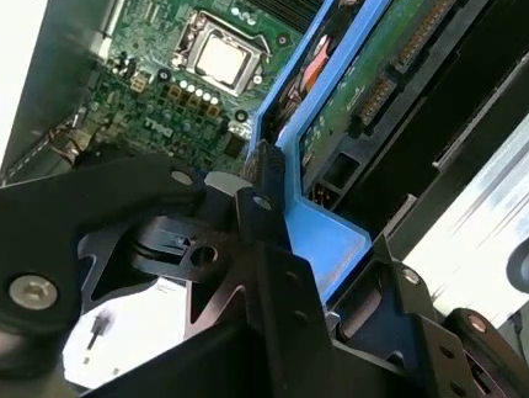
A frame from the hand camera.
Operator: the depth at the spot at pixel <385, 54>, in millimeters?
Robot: 128
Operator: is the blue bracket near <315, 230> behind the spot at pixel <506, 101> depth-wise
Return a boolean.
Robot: False
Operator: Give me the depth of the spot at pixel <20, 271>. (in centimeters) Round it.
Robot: 7
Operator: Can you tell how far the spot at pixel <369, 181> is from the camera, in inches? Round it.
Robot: 5
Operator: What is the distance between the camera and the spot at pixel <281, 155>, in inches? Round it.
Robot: 6
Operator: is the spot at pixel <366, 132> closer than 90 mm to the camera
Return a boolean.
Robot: False
